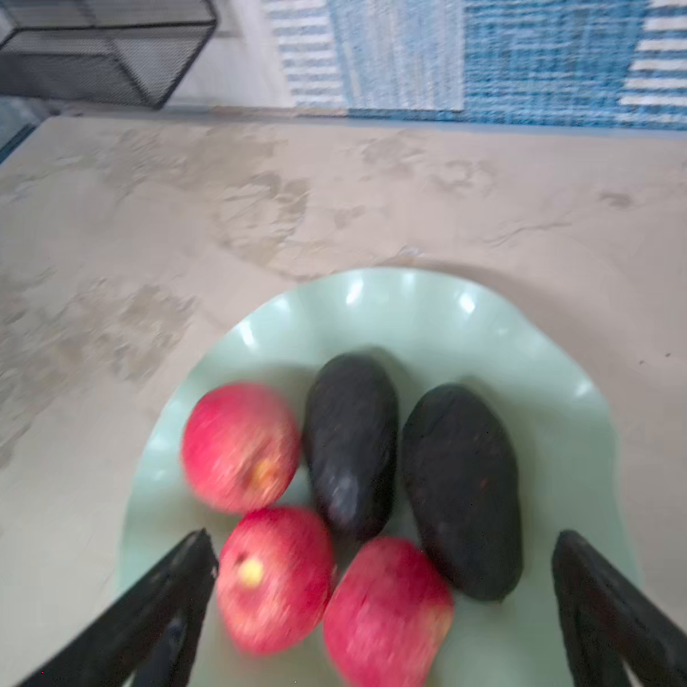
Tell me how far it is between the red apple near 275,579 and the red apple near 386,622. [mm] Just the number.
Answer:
50
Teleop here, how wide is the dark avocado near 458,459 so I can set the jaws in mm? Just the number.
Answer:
49
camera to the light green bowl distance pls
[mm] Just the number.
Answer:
228
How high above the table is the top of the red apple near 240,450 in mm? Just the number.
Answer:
79
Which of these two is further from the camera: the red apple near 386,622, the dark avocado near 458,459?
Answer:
dark avocado
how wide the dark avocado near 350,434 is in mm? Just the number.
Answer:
48
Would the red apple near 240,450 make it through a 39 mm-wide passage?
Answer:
No.
